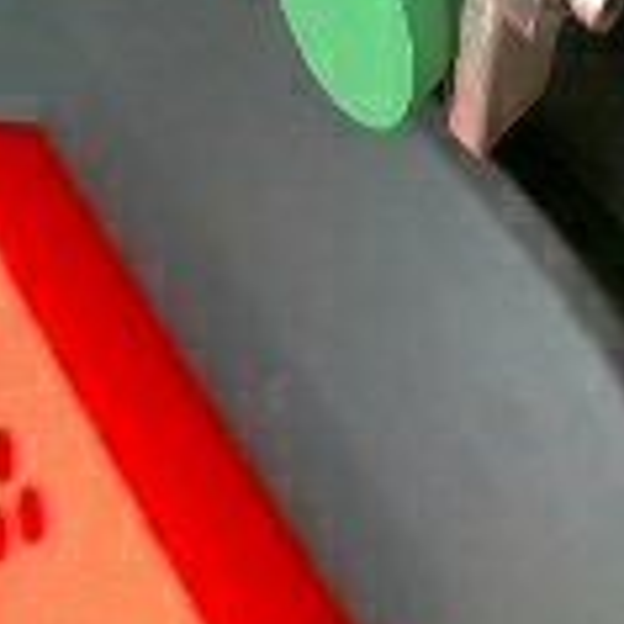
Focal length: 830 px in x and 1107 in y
Input: Pick the nearer of the spot at pixel 156,103 and the spot at pixel 425,468.
Output: the spot at pixel 425,468
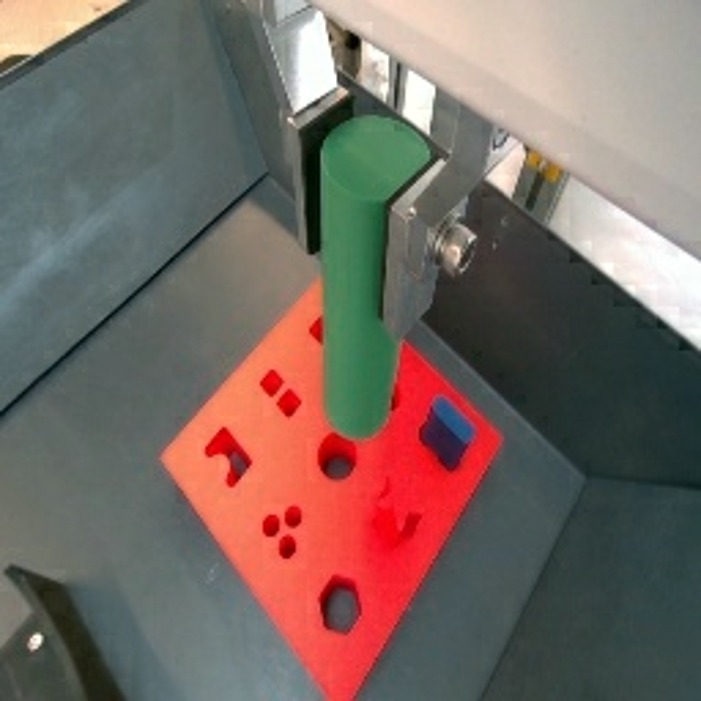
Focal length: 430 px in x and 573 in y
Input: Pick the nearer of the spot at pixel 505,562 and the spot at pixel 568,228.
Output: the spot at pixel 505,562
